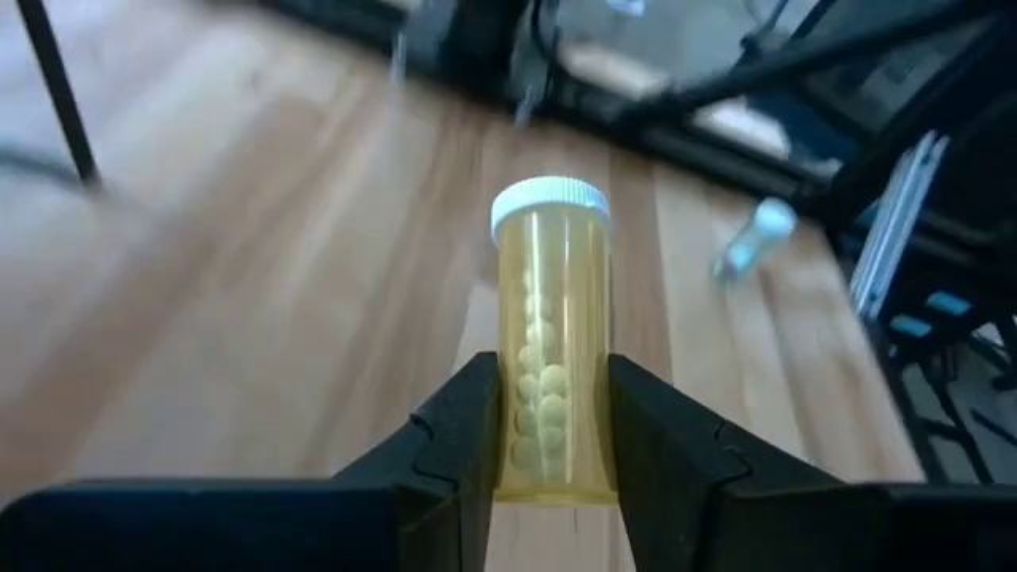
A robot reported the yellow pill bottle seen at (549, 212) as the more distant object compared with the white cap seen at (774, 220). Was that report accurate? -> no
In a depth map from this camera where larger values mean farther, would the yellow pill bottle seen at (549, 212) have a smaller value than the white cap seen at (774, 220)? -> yes
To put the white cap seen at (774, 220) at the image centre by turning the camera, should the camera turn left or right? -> right
